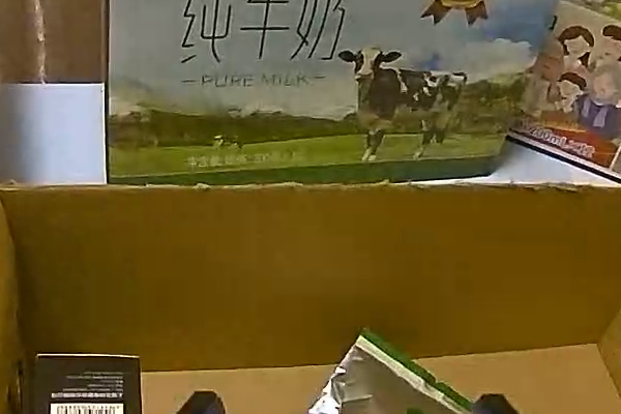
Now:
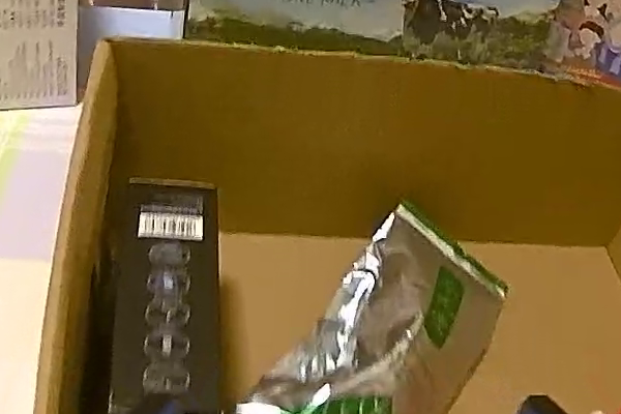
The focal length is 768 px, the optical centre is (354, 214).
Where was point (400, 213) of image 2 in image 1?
[360, 346]
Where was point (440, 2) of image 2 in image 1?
[399, 73]
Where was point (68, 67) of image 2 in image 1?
out of view
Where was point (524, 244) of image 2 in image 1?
[504, 352]
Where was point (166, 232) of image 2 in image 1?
out of view
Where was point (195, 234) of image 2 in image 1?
out of view
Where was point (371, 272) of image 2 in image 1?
out of view
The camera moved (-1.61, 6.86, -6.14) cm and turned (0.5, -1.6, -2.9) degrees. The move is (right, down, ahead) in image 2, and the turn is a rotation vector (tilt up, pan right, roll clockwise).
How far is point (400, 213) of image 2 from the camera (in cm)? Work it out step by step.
Match in image 1: (360, 346)
Lens distortion: small
Without the rotation = (360, 346) rotated by (-0.5, 1.6, 2.9) degrees = (375, 354)
Disparity in y = 354 - 213 = 141 px
Pixels from centre = 354 - 214 = 140 px
Depth = (focal length * move down - pixels from centre * move ahead) / disparity = (768 * 6.86 - 140 * (-6.14)) / 141 = (5268.48 - (-859.6)) / 141 = 6128.08 / 141 = 43.5 cm
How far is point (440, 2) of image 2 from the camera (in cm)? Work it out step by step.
Match in image 1: (399, 73)
Lens distortion: too large to triangulate
Estimated depth: about 52.3 cm
